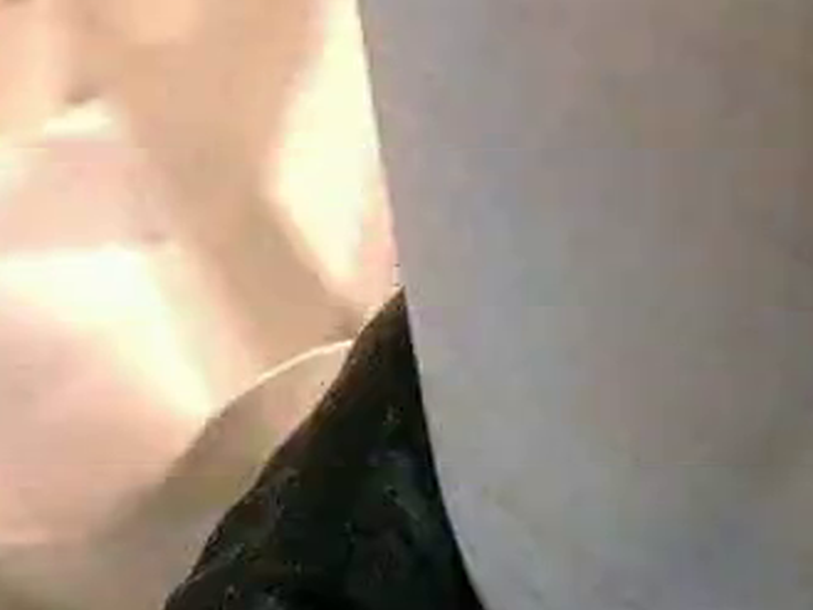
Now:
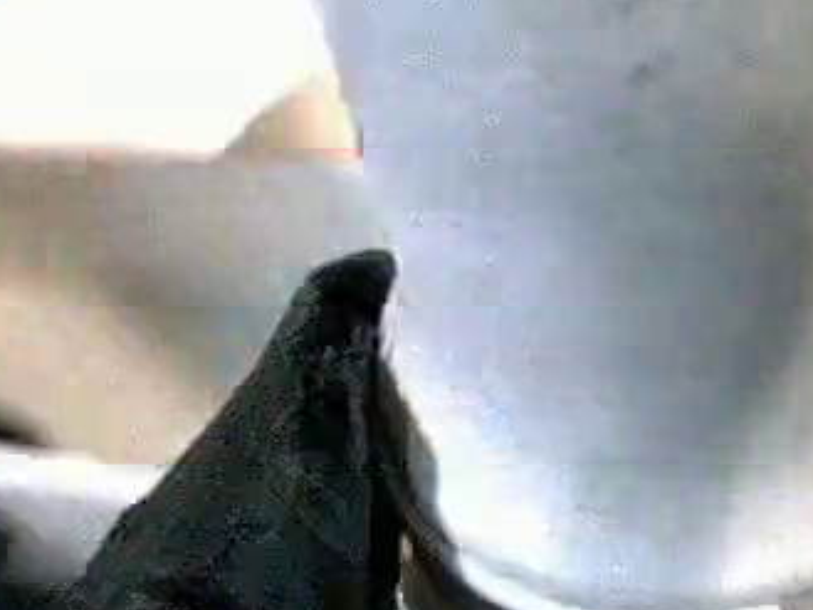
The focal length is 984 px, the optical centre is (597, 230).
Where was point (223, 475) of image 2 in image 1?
on the gripper
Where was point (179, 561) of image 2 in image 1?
on the gripper
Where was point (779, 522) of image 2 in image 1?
out of view
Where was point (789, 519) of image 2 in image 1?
out of view
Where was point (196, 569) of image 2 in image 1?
on the gripper
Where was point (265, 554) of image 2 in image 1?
on the gripper
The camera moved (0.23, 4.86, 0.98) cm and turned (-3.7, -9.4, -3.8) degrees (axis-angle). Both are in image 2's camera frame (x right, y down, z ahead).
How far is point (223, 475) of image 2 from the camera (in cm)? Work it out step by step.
In image 1: it moves with the camera, so can't triangulate
Depth ≈ 6.8 cm
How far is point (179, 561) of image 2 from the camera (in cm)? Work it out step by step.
In image 1: it moves with the camera, so can't triangulate
Depth ≈ 6.1 cm
